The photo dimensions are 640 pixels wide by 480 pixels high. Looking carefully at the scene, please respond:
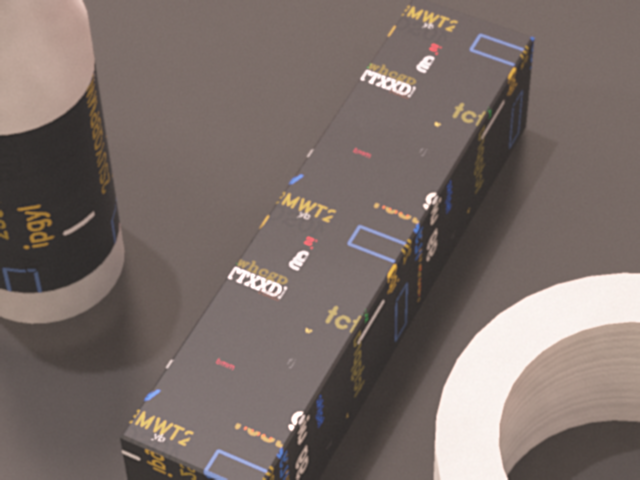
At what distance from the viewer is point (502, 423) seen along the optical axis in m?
0.531

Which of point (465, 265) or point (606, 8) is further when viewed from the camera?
point (606, 8)

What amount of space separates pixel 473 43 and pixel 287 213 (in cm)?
8.6

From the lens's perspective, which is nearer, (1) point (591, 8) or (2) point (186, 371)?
(2) point (186, 371)

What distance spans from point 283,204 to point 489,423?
95mm

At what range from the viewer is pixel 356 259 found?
56.0cm

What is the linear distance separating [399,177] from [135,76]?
12.4cm

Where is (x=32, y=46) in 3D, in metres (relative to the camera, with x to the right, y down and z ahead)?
(-0.074, -0.050, 0.519)

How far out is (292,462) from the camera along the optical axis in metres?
0.534

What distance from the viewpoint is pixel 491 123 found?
1.971 feet

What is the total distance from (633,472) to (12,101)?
7.87 inches

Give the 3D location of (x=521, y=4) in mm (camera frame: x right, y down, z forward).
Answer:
(68, -79, 679)

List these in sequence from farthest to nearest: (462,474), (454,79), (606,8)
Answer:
(606,8) > (454,79) > (462,474)

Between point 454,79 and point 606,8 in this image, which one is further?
point 606,8

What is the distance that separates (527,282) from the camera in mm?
607

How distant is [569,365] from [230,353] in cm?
9.2

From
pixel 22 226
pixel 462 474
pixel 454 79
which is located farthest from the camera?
pixel 454 79

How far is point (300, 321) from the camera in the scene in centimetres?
54.7

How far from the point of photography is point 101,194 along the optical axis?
57.7cm

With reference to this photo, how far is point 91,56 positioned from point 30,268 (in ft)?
0.235

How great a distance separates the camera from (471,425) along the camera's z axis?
0.519 meters

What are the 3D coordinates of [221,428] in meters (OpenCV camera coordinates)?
(-0.026, 0.049, 0.526)

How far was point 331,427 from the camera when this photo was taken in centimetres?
55.7
